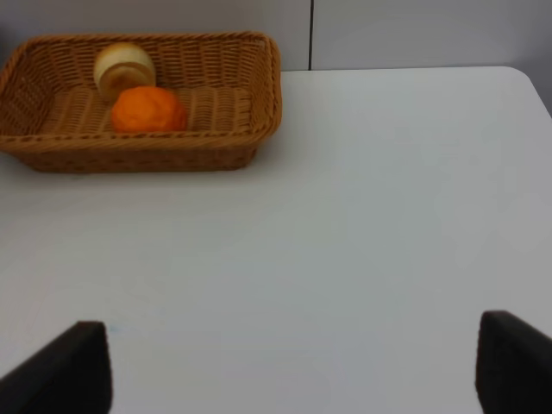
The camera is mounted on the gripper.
Comparing how far point (104, 281) and point (530, 384) are from the camera, the farther is point (104, 281).
The estimated depth of point (325, 276) from the camera is 454 mm.
Point (152, 149) lies at roughly 497 mm from the camera.
The estimated distance from point (152, 149) to point (325, 276) is 203 mm.
Going straight from point (297, 309) to point (530, 384) covers 341 mm.
The straight-line distance between point (104, 281) and point (546, 304) is 372 mm.
Relative to the camera, point (297, 309) sits at a depth of 432 mm.
